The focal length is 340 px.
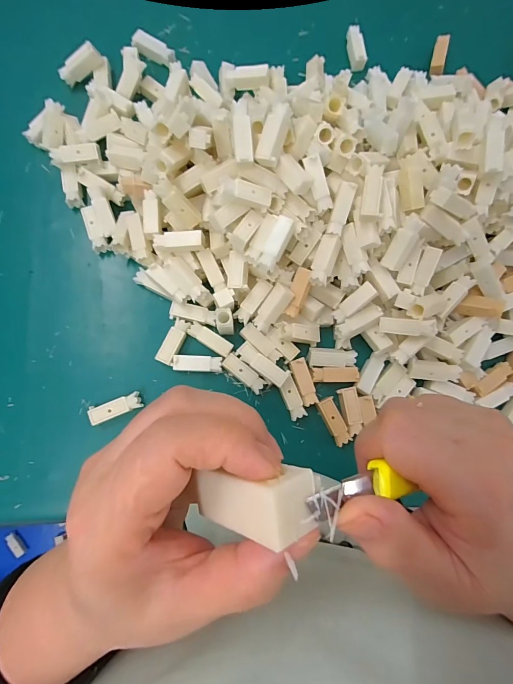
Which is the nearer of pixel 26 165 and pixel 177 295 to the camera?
pixel 177 295

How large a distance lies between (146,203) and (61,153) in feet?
0.435

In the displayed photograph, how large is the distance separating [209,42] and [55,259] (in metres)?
0.411

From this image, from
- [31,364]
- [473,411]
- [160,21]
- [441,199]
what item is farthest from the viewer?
[160,21]

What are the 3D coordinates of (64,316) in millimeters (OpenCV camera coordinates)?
(-254, -33, 454)

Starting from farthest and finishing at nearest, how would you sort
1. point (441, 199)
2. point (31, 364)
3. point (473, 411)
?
point (31, 364), point (441, 199), point (473, 411)

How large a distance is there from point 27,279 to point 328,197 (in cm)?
40.9

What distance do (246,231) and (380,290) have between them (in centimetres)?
18.8

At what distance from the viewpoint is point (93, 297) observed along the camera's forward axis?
0.460 m

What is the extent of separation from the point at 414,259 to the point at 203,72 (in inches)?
15.87

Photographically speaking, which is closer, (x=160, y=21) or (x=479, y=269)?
(x=479, y=269)

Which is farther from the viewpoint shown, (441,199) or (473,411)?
(441,199)

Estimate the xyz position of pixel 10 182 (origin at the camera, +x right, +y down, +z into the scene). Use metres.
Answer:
(-0.343, -0.223, 0.480)

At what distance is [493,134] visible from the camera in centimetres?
39.7

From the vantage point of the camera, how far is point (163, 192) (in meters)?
0.388

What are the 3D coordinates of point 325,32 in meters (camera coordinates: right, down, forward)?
(0.110, -0.493, 0.546)

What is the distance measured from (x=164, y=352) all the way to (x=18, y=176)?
33.0 cm

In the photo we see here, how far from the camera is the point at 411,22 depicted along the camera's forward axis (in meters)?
0.560

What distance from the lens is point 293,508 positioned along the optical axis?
0.108 metres

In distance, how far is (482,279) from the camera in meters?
0.438

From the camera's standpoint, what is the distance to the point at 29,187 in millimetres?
479

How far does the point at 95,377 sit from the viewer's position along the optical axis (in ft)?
1.461

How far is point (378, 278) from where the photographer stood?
17.29 inches
